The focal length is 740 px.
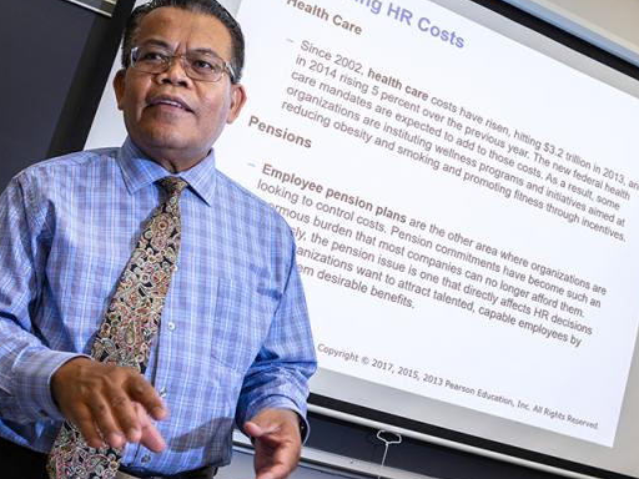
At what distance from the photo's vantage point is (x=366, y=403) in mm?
2028

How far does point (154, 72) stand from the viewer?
48.5 inches

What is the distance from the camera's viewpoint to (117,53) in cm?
191

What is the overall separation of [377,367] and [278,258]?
81 centimetres

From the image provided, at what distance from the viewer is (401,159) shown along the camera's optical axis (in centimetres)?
213

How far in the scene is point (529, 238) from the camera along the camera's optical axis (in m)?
2.23

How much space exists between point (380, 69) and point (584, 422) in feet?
4.13

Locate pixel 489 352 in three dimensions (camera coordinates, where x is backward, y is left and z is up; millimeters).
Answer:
(-2151, -508, -337)

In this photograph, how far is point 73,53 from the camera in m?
1.96

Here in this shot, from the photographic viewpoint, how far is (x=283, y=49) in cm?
204

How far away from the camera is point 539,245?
2235 millimetres

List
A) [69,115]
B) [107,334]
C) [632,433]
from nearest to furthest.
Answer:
[107,334], [69,115], [632,433]

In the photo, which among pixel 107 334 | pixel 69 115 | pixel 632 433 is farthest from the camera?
pixel 632 433

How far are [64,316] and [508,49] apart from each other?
1.67 meters

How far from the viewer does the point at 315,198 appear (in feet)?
6.66

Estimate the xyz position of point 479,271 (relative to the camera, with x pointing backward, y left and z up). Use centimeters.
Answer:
(-217, -48, -10)

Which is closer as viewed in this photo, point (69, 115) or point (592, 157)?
point (69, 115)

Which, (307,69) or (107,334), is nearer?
(107,334)

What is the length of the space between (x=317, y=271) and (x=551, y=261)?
76cm

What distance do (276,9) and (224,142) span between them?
0.41m

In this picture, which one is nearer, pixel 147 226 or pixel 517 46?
pixel 147 226

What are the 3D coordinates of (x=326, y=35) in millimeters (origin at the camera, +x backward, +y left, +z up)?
(-2082, -22, 574)

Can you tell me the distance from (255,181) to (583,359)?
45.8 inches
